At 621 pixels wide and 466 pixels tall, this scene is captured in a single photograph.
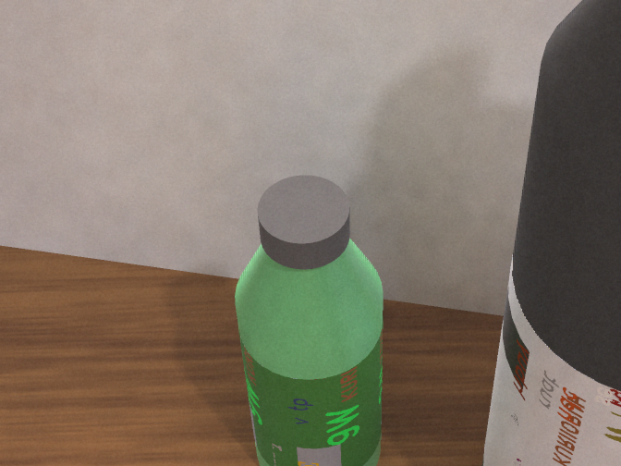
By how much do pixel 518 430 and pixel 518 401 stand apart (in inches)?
0.53

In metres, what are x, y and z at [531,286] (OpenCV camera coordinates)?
(0.063, 0.015, 0.326)

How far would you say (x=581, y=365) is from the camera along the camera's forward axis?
0.322 m

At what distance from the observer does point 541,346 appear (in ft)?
1.097

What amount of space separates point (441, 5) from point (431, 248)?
0.132 m

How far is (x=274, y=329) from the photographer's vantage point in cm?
39.4

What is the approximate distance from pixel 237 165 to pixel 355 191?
5.1 cm

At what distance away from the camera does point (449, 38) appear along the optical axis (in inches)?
16.36

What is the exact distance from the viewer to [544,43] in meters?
0.409

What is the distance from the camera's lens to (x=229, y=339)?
0.528 meters

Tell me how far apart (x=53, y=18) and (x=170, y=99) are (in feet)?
0.181

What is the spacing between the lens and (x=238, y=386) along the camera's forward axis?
51.1cm

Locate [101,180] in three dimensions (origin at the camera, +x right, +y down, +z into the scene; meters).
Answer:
(-0.093, -0.023, 0.517)

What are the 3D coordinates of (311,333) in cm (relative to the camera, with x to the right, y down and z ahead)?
(0.0, 3.4, 39.1)

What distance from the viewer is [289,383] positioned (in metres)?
0.409

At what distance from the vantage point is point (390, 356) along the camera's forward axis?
0.518 meters
